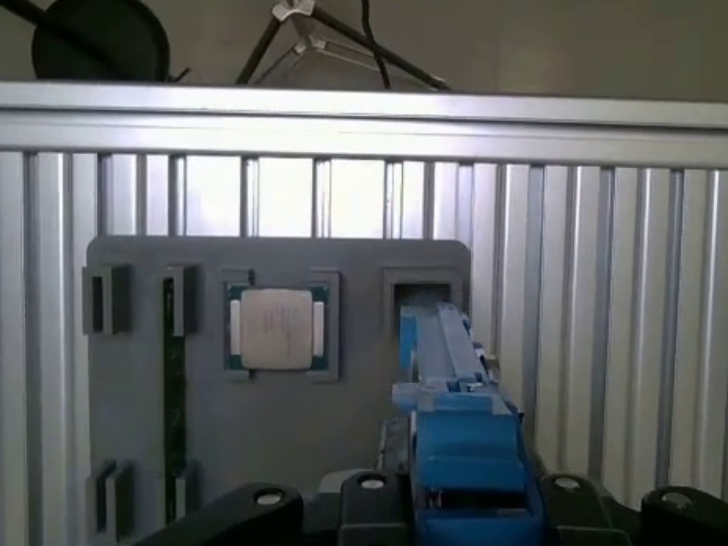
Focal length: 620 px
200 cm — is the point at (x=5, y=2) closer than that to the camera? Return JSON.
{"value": true}
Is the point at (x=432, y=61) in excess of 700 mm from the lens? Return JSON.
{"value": true}
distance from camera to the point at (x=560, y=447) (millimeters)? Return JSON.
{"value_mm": 348}
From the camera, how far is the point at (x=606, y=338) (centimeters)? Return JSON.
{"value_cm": 34.7}
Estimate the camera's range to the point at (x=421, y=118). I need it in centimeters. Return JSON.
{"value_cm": 33.7}
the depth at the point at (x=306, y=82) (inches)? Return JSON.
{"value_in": 41.8}
